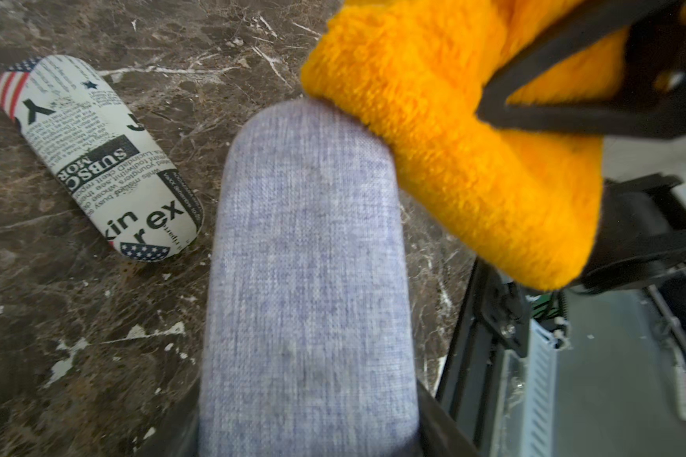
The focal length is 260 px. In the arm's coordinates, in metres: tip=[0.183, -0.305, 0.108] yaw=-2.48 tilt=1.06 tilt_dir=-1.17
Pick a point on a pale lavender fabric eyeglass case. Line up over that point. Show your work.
Pale lavender fabric eyeglass case: at (307, 285)
Spot straight below the gripper: (306, 383)
Error right in the image ≈ -0.016 m
Error up in the image ≈ 0.020 m
Image right, in the arm's axes = (cos(yaw), sin(yaw)) = (cos(-2.48), sin(-2.48)) = (-0.789, -0.614)
Image up, in the arm's axes = (-sin(yaw), cos(yaw)) = (0.614, -0.789)
Move = error right · image right + error up · image up = -0.016 · (-0.789, -0.614) + 0.020 · (0.614, -0.789) = (0.025, -0.006) m
New position = tip + move = (0.183, -0.305) + (0.025, -0.006) = (0.208, -0.311) m
Length of the move = √(0.025² + (-0.006)²) = 0.026 m
Lined up before moving (within 0.02 m)? 0.026 ≥ 0.02, so no
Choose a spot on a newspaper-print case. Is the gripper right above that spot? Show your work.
Newspaper-print case: at (95, 155)
Spot straight below the gripper: (306, 383)
Error right in the image ≈ -0.114 m
Error up in the image ≈ 0.115 m
Image right, in the arm's axes = (cos(yaw), sin(yaw)) = (cos(-2.48), sin(-2.48)) = (-0.789, -0.614)
Image up, in the arm's axes = (-sin(yaw), cos(yaw)) = (0.614, -0.789)
Move = error right · image right + error up · image up = -0.114 · (-0.789, -0.614) + 0.115 · (0.614, -0.789) = (0.161, -0.021) m
New position = tip + move = (0.183, -0.305) + (0.161, -0.021) = (0.344, -0.326) m
Length of the move = √(0.161² + (-0.021)²) = 0.162 m
Lined up (within 0.02 m)? 0.162 ≥ 0.02, so no
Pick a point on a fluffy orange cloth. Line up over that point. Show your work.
Fluffy orange cloth: at (463, 142)
Spot straight below the gripper: (306, 383)
Error right in the image ≈ 0.025 m
Error up in the image ≈ 0.062 m
Image right, in the arm's axes = (cos(yaw), sin(yaw)) = (cos(-2.48), sin(-2.48)) = (-0.789, -0.614)
Image up, in the arm's axes = (-sin(yaw), cos(yaw)) = (0.614, -0.789)
Move = error right · image right + error up · image up = 0.025 · (-0.789, -0.614) + 0.062 · (0.614, -0.789) = (0.018, -0.064) m
New position = tip + move = (0.183, -0.305) + (0.018, -0.064) = (0.201, -0.369) m
Length of the move = √(0.018² + (-0.064)²) = 0.066 m
Lined up before moving (within 0.02 m)? 0.066 ≥ 0.02, so no
